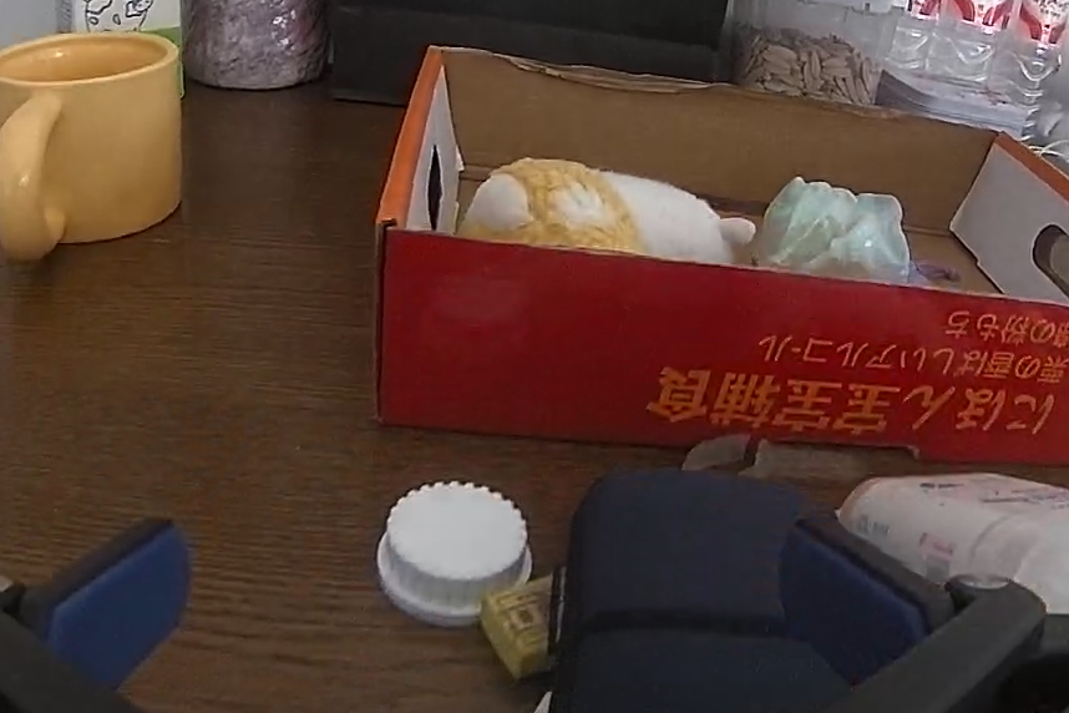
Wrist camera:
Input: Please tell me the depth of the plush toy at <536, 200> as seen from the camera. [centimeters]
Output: 32.0 cm
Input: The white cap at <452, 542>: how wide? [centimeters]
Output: 3.9 cm
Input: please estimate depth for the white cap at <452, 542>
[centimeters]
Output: 23.4 cm
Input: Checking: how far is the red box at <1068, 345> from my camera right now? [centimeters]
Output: 28.0 cm
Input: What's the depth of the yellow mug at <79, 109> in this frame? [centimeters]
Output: 36.1 cm
